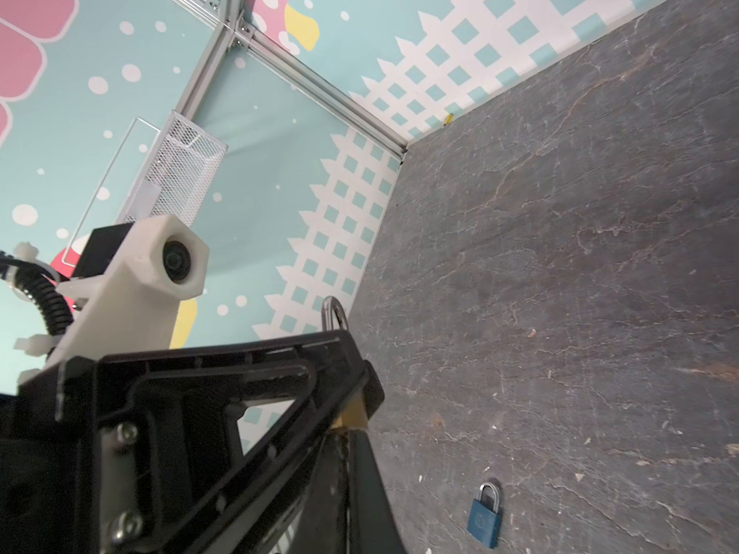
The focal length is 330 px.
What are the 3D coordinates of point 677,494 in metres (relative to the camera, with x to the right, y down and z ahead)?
(0.183, 0.122, 0.217)

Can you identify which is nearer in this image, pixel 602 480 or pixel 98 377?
pixel 98 377

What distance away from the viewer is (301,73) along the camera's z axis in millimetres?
670

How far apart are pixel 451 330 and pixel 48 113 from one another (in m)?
0.69

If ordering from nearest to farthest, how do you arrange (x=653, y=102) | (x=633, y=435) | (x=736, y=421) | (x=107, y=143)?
(x=736, y=421) < (x=633, y=435) < (x=653, y=102) < (x=107, y=143)

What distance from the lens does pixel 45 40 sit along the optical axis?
491mm

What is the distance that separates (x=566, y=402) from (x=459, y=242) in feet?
0.77

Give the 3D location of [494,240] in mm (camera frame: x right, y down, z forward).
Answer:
(150, -43, 415)

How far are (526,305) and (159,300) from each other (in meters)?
0.32

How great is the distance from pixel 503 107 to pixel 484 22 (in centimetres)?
11.0

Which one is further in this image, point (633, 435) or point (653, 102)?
point (653, 102)

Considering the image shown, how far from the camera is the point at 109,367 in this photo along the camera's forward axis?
96mm

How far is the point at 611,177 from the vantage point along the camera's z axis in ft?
1.06

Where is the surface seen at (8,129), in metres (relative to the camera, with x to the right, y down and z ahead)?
(-0.560, -0.213, 0.474)

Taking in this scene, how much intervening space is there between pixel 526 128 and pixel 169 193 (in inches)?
19.39

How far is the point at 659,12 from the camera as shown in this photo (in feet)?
1.13

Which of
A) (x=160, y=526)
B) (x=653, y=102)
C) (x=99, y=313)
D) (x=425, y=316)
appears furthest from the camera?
(x=425, y=316)

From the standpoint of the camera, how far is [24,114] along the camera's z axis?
482 mm

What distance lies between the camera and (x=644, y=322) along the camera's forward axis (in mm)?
261

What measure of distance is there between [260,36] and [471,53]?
1.324 ft

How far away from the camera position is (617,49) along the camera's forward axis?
0.37 metres

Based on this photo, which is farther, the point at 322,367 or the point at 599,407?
the point at 599,407

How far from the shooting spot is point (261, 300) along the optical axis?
26.15 inches
